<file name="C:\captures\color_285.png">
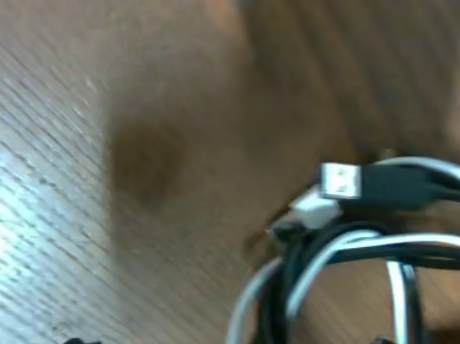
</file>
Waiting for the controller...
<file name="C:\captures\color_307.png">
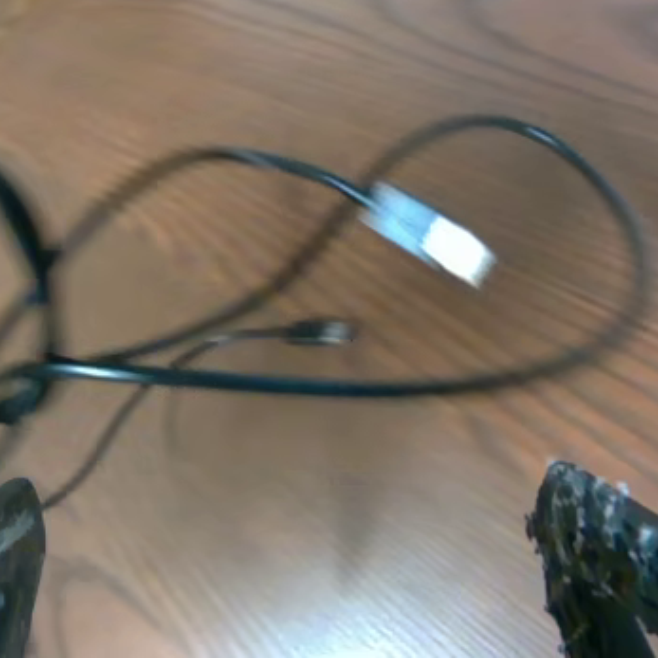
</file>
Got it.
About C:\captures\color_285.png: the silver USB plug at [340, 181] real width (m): 0.014
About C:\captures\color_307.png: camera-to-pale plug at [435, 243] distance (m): 0.346
